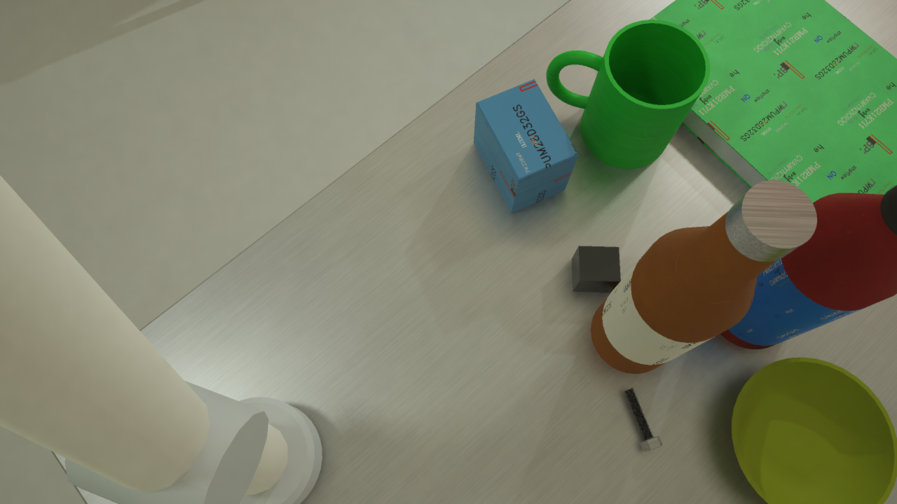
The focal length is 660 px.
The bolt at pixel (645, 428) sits 453 millimeters from the camera.
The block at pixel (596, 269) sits 470 millimeters from the camera.
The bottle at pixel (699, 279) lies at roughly 317 millimeters from the camera.
